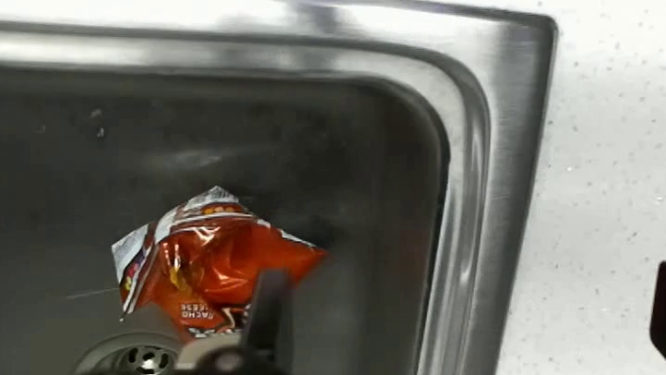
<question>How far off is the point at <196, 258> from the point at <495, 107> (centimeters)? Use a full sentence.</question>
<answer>Measured point to point, the point at <495, 107> and the point at <196, 258> are 20.9 cm apart.</answer>
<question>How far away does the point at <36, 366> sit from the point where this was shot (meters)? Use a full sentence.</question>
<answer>The point at <36, 366> is at a depth of 0.507 m.</answer>
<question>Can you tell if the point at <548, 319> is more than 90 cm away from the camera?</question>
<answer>No</answer>
